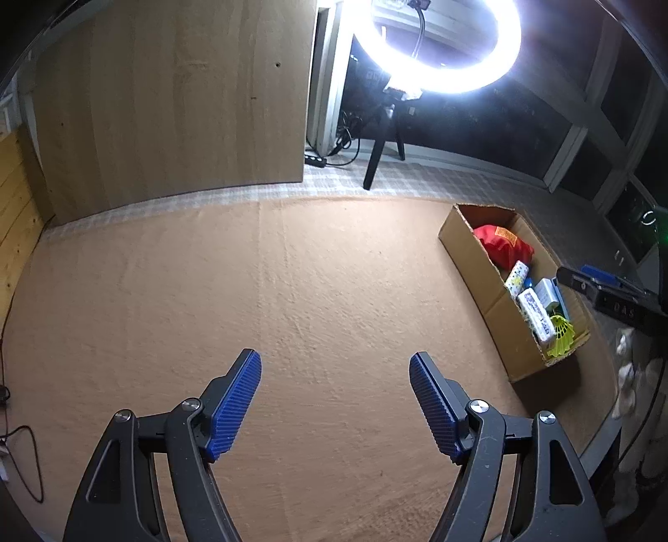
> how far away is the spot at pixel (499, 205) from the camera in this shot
Approximately 50.5 centimeters.
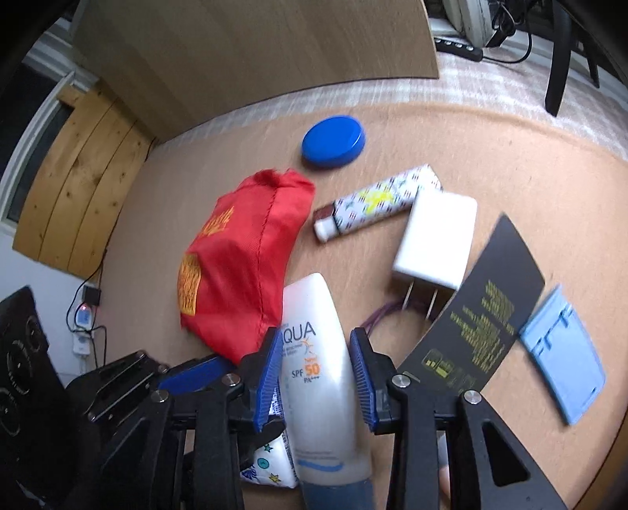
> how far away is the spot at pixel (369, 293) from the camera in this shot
Approximately 13.3 centimeters.
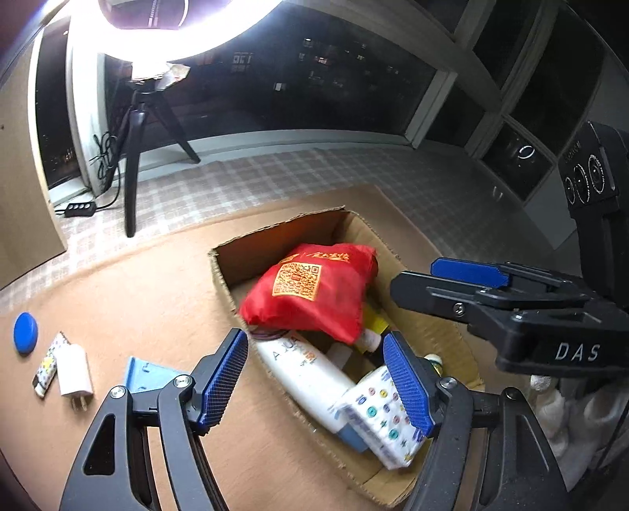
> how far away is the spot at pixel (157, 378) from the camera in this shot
Approximately 16.5 centimeters.
